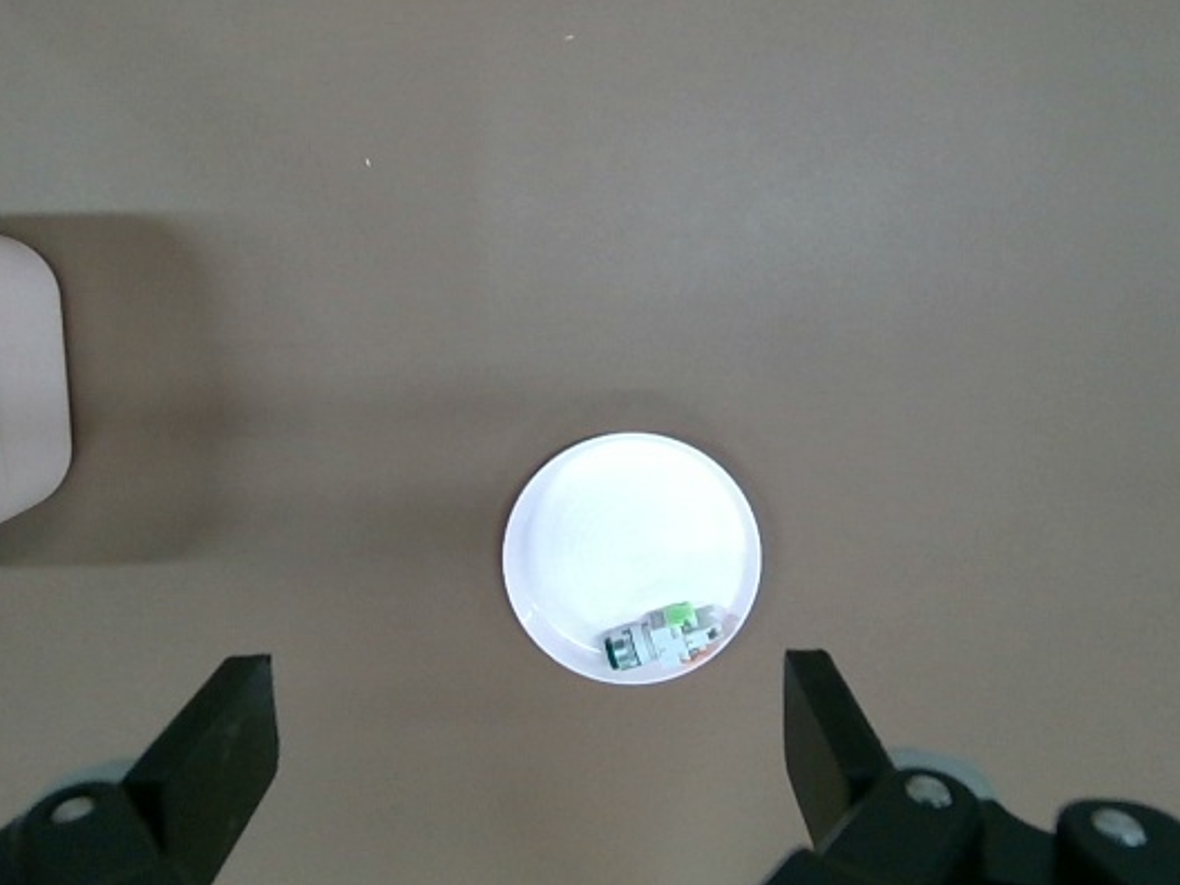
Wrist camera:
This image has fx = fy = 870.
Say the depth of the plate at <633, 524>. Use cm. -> 63.1 cm
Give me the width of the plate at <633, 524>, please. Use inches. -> 7.3 in
